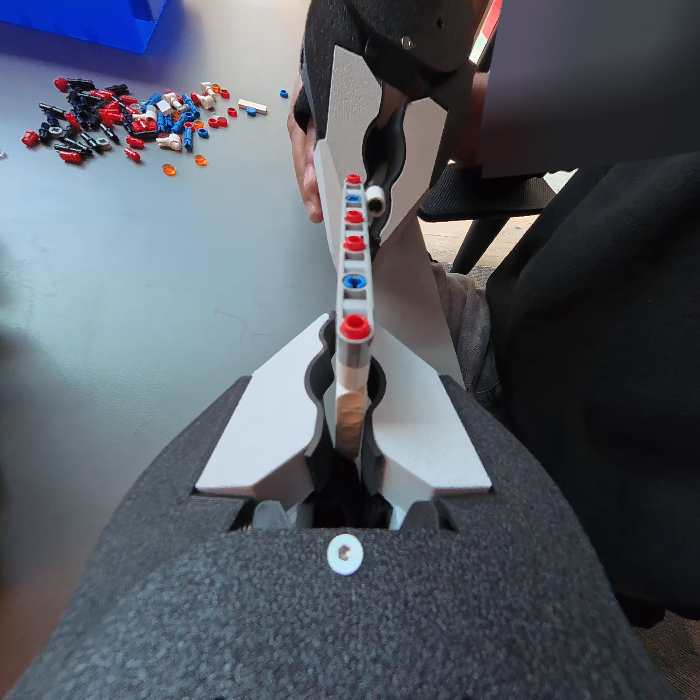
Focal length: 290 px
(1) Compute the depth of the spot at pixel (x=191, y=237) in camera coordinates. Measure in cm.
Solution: Looks like 19.4 cm.
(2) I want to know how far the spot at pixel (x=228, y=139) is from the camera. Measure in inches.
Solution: Depth: 9.6 in.
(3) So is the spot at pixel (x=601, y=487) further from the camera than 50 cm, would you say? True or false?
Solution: false
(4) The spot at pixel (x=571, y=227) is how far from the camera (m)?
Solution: About 0.259 m from the camera.
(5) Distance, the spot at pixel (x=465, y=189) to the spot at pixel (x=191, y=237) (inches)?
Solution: 12.7 in
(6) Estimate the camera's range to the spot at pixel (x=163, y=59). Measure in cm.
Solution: That's 27.2 cm.
